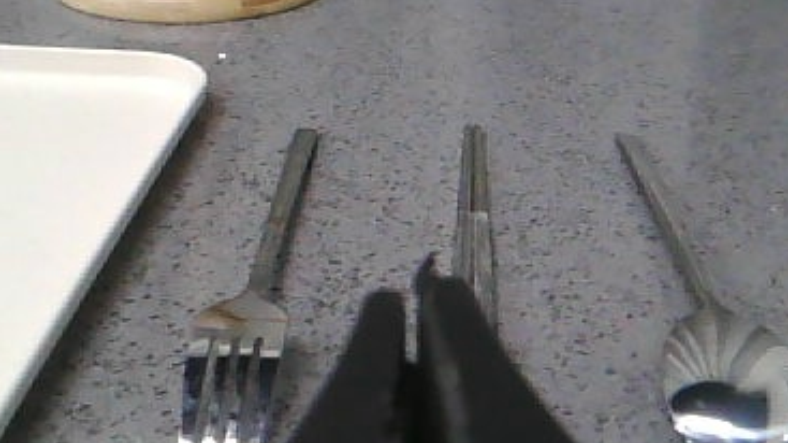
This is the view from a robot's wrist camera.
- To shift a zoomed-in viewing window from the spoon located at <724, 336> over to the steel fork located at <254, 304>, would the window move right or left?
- Left.
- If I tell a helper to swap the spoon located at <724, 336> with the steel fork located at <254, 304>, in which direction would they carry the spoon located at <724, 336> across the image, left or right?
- Left.
